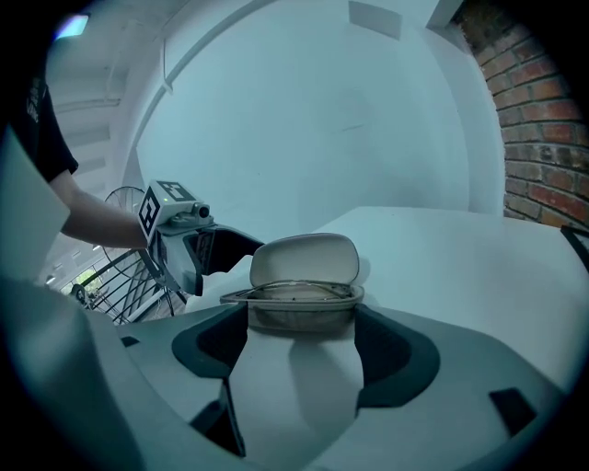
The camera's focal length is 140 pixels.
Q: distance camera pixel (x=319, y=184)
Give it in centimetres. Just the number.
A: 58.1
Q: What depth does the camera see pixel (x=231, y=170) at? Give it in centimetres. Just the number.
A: 70.3
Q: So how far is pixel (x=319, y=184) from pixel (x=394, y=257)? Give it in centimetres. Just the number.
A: 46.7
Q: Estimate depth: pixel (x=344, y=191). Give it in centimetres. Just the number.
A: 55.8
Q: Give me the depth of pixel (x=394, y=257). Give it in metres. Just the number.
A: 0.196
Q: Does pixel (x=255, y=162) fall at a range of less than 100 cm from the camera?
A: Yes.
